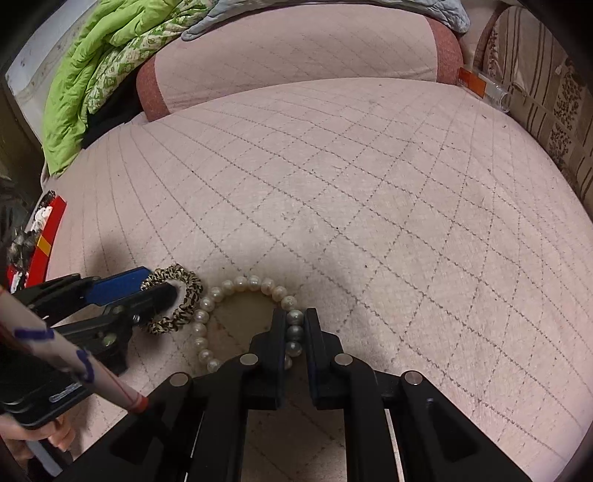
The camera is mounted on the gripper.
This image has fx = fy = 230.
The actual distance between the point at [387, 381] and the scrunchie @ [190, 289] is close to 5 inches.
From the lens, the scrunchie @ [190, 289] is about 6 inches away.
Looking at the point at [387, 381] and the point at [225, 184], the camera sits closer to the point at [387, 381].
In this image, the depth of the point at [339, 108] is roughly 10 inches.
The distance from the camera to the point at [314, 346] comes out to 3 inches.
